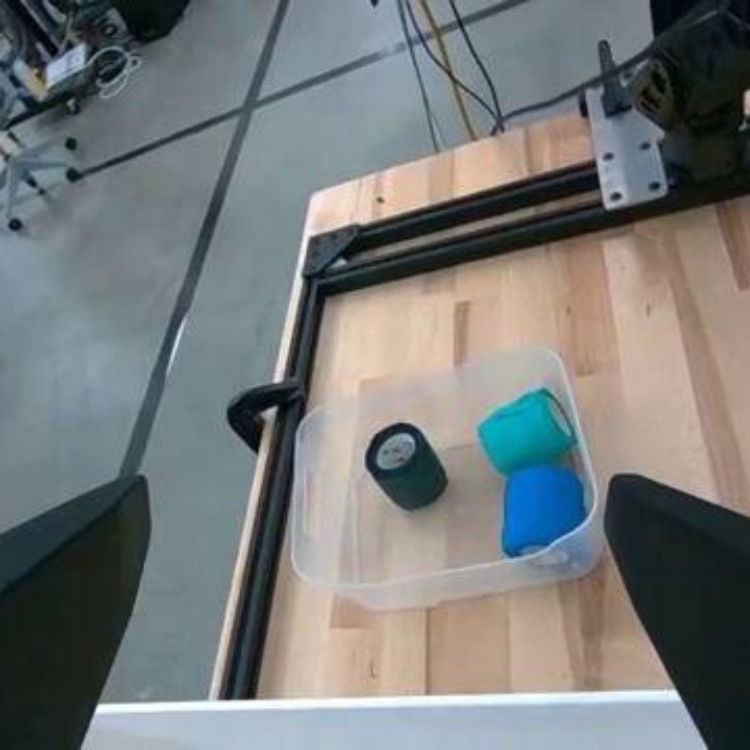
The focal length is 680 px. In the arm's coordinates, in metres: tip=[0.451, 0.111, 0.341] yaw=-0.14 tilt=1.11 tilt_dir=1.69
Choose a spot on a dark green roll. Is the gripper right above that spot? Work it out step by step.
Dark green roll: pixel (405, 467)
Spot straight below the gripper: (563, 702)
Error right in the image ~ -0.097 m
Error up in the image ~ 0.200 m
Image right, in the arm's axes = (cos(yaw), sin(yaw)) = (cos(-0.14), sin(-0.14)) = (0.990, -0.140)
Image up, in the arm's axes = (-sin(yaw), cos(yaw)) = (0.140, 0.990)
Move = error right * image right + error up * image up = -0.097 * (0.990, -0.140) + 0.200 * (0.140, 0.990) = (-0.068, 0.212) m
Goal = tip + move = (0.451, 0.111) + (-0.068, 0.212) = (0.383, 0.323) m
Length of the move = sqrt((-0.068)**2 + 0.212**2) = 0.223 m
Lined up (within 0.02 m)? 0.223 >= 0.02, so no
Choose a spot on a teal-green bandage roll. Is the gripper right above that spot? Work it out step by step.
Teal-green bandage roll: pixel (526, 434)
Spot straight below the gripper: (563, 702)
Error right in the image ~ -0.013 m
Error up in the image ~ 0.209 m
Image right, in the arm's axes = (cos(yaw), sin(yaw)) = (cos(-0.14), sin(-0.14)) = (0.990, -0.140)
Image up, in the arm's axes = (-sin(yaw), cos(yaw)) = (0.140, 0.990)
Move = error right * image right + error up * image up = -0.013 * (0.990, -0.140) + 0.209 * (0.140, 0.990) = (0.016, 0.209) m
Goal = tip + move = (0.451, 0.111) + (0.016, 0.209) = (0.467, 0.320) m
Length of the move = sqrt(0.016**2 + 0.209**2) = 0.210 m
Lined up (within 0.02 m)? 0.210 >= 0.02, so no
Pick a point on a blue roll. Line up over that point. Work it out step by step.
Blue roll: pixel (544, 488)
Spot straight below the gripper: (563, 702)
Error right in the image ~ -0.011 m
Error up in the image ~ 0.170 m
Image right, in the arm's axes = (cos(yaw), sin(yaw)) = (cos(-0.14), sin(-0.14)) = (0.990, -0.140)
Image up, in the arm's axes = (-sin(yaw), cos(yaw)) = (0.140, 0.990)
Move = error right * image right + error up * image up = -0.011 * (0.990, -0.140) + 0.170 * (0.140, 0.990) = (0.013, 0.170) m
Goal = tip + move = (0.451, 0.111) + (0.013, 0.170) = (0.464, 0.281) m
Length of the move = sqrt(0.013**2 + 0.170**2) = 0.170 m
Lined up before moving (within 0.02 m)? 0.170 >= 0.02, so no
